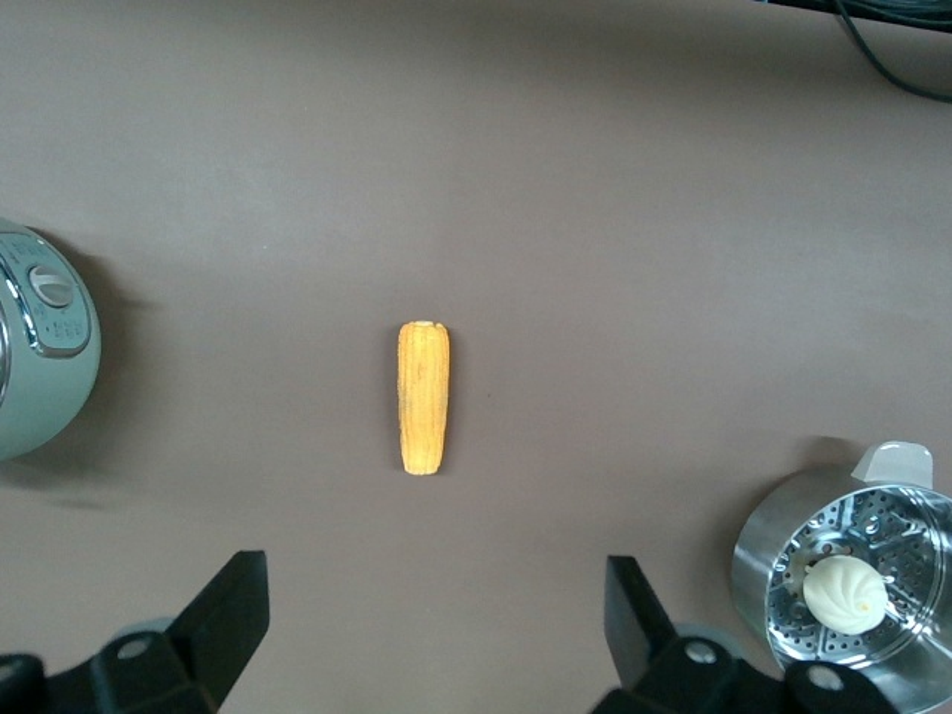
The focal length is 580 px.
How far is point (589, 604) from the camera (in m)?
0.634
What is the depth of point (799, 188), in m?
0.594
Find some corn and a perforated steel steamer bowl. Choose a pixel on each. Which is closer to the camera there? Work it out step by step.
Corn: at (424, 341), depth ≈ 56.2 cm
Perforated steel steamer bowl: at (878, 512), depth ≈ 62.0 cm
Compare the depths: 56.2 < 62.0
Closer: corn
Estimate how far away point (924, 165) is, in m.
0.592
